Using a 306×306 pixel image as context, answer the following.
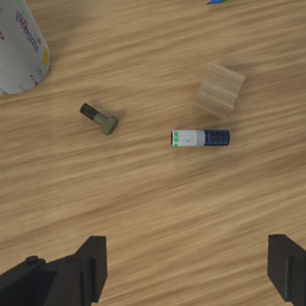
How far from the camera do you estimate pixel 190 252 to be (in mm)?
241

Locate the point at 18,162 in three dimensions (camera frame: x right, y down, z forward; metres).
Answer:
(-0.112, 0.008, 0.245)

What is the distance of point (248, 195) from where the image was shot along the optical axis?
9.99 inches

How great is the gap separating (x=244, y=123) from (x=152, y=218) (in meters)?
0.120

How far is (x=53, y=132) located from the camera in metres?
0.253

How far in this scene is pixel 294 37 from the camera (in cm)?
29.0

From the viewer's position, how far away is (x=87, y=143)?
9.96 inches

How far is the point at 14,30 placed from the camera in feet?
0.631

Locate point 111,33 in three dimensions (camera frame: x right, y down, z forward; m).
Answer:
(-0.039, -0.112, 0.276)

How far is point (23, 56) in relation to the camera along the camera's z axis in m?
0.216

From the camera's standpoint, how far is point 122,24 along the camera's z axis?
279 mm

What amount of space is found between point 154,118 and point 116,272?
133 mm
